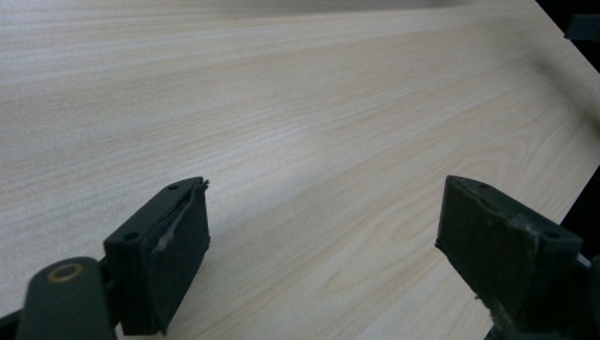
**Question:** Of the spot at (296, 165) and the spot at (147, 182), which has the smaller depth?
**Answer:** the spot at (147, 182)

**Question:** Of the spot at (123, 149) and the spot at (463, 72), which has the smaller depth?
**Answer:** the spot at (123, 149)

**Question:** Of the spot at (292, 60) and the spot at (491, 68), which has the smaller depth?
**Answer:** the spot at (292, 60)

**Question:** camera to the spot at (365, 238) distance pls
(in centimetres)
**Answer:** 15.3cm

